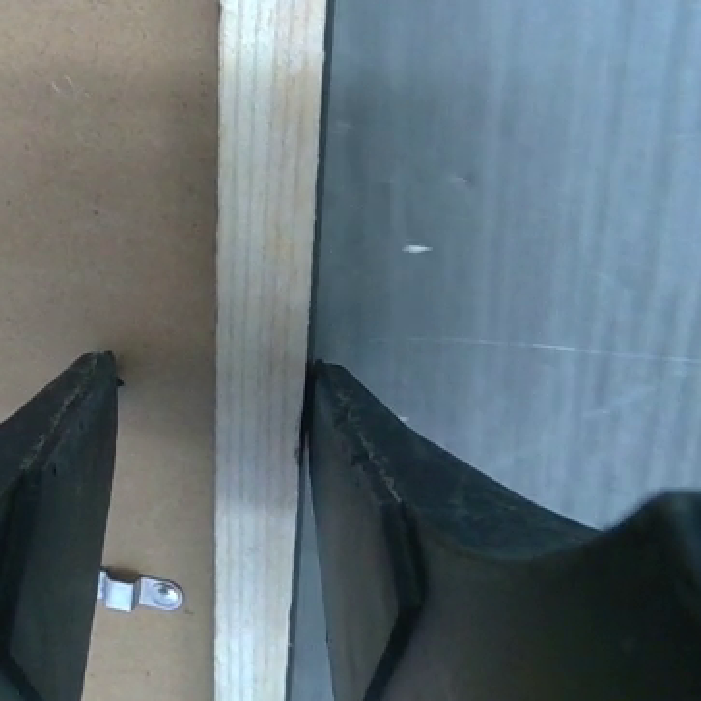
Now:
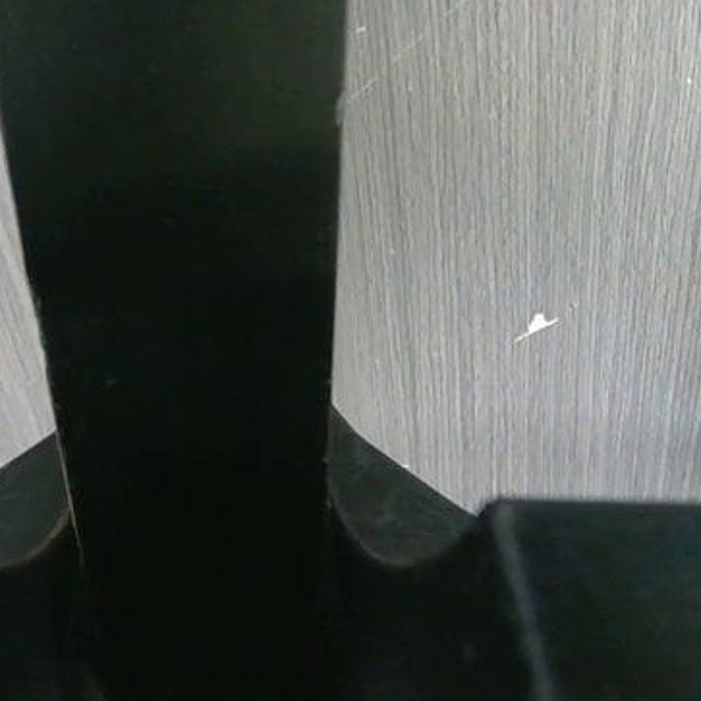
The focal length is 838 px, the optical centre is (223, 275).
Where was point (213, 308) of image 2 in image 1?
moved
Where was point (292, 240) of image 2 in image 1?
moved
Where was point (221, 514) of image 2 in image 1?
moved
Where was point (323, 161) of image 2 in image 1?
moved
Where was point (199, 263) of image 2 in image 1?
moved
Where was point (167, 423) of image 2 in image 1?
moved
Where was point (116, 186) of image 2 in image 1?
moved
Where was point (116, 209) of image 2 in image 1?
moved
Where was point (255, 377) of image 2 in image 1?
moved
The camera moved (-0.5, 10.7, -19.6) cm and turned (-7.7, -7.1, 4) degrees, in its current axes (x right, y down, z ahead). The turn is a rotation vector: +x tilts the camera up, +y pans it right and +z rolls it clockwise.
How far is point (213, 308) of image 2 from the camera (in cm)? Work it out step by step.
Match in image 1: it moved, so can't triangulate
Depth by eye ~ 6.6 cm
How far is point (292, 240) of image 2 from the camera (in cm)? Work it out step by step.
Match in image 1: it moved, so can't triangulate
Depth by eye ~ 6.4 cm
